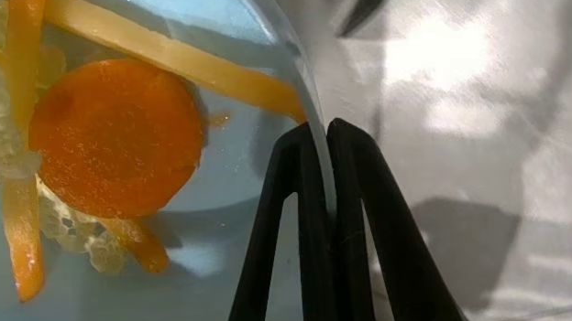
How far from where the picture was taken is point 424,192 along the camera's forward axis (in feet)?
2.008

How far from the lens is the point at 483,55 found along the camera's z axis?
20.65 inches

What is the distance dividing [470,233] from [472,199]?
0.043 metres

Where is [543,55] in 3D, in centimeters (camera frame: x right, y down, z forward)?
(21.9, -8.9, 50.9)

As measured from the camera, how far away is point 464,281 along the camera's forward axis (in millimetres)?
653

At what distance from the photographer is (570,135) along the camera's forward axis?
537mm

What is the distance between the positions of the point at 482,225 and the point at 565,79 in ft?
0.567

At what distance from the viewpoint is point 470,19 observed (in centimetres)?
51.2

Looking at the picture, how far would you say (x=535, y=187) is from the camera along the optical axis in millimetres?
574

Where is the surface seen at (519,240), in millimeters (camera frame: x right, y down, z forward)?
(237, 82, 607)

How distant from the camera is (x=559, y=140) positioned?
0.542 metres

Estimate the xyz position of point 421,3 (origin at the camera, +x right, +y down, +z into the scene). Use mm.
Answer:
(117, -136, 517)

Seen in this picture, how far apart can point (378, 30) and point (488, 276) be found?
11.63 inches

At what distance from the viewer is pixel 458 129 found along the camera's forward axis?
0.566 meters

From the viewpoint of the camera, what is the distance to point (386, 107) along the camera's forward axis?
577 millimetres
